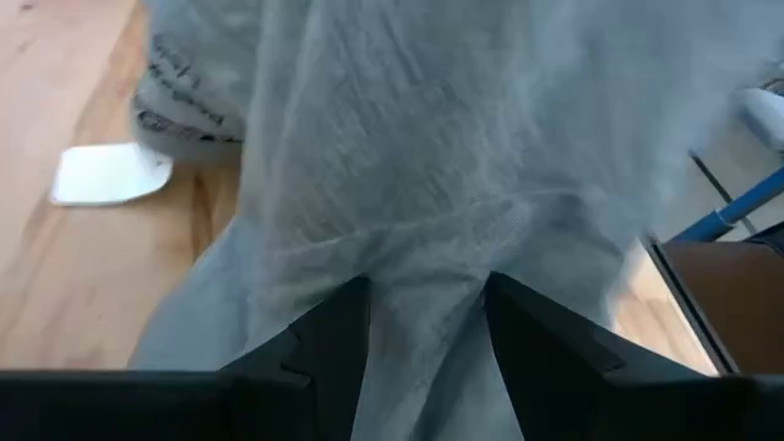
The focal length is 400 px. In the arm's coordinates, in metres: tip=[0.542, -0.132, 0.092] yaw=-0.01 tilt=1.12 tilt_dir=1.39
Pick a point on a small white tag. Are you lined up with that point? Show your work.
Small white tag: at (110, 174)
Going straight down, the gripper lands at: (431, 294)
Gap right in the picture ≈ -0.129 m
Gap up in the picture ≈ 0.085 m
Picture right, in the arm's axes = (cos(yaw), sin(yaw)) = (cos(-0.01), sin(-0.01)) = (1.000, -0.010)
Picture up, in the arm's axes = (-sin(yaw), cos(yaw)) = (0.010, 1.000)
Move = gap right · picture right + gap up · picture up = -0.129 · (1.000, -0.010) + 0.085 · (0.010, 1.000) = (-0.128, 0.086) m
Goal = tip + move = (0.542, -0.132) + (-0.128, 0.086) = (0.414, -0.046) m
Length of the move = √((-0.128)² + 0.086²) = 0.154 m
Lined up (within 0.02 m)? 0.154 ≥ 0.02, so no
